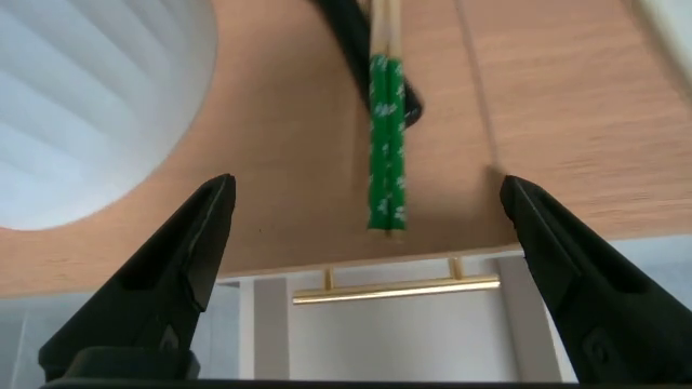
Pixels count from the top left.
the black utensil handle at (350, 44) distance from viewpoint: 15.3cm
depth at the surface at (608, 224): 13.5cm
depth of the surface at (535, 321): 42.0cm
distance from the surface at (468, 313) to the black utensil handle at (350, 44): 45.1cm
the surface at (468, 313) range from camera: 50.0cm
extra depth of the surface at (319, 337) over the surface at (634, 53): 35.7cm
range to the surface at (635, 37): 16.0cm
measured depth of the surface at (169, 115): 14.5cm
